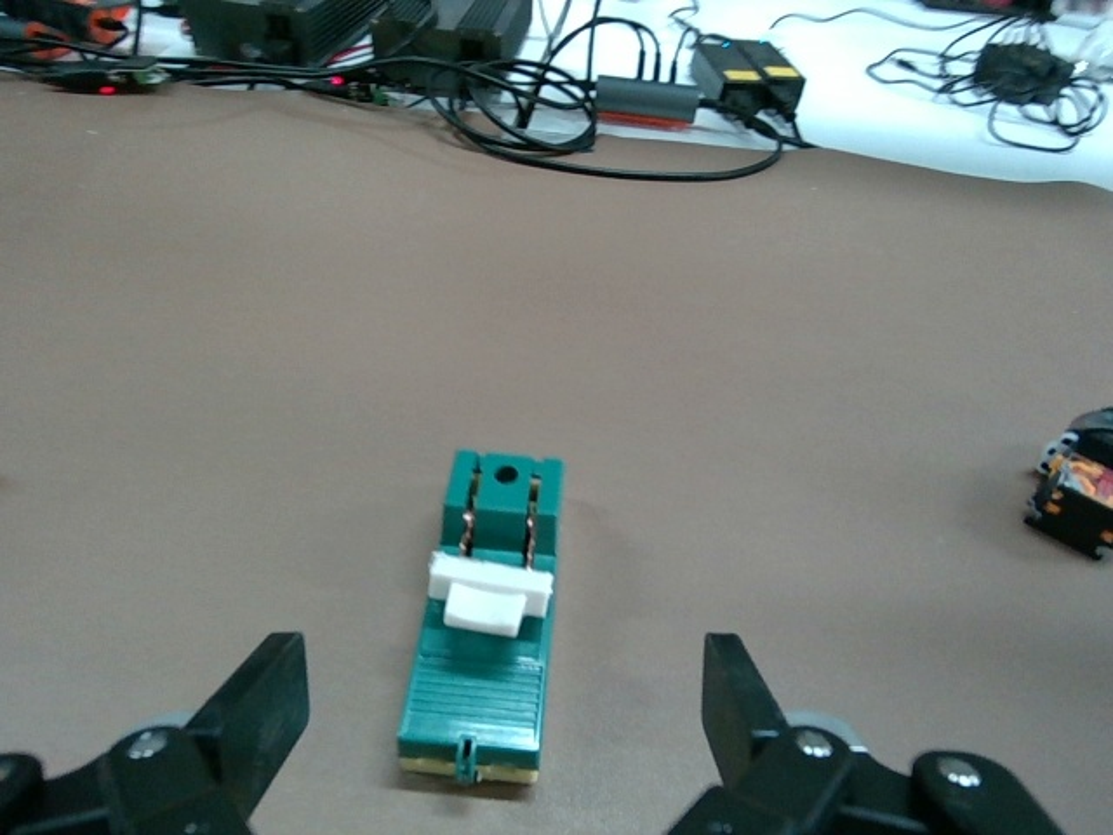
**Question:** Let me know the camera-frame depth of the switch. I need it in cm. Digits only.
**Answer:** 20.1

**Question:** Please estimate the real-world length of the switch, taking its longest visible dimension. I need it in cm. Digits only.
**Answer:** 11.0

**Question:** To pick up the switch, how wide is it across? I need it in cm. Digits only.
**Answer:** 4.2

